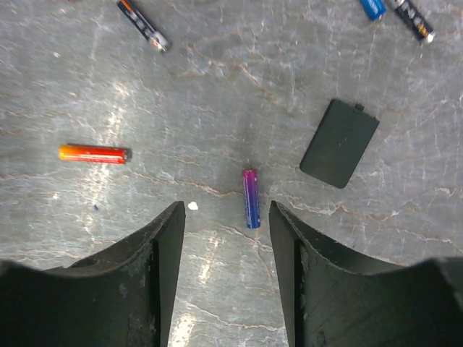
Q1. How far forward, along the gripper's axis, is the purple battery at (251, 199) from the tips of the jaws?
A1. 3.3 cm.

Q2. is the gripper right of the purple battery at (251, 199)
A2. No.

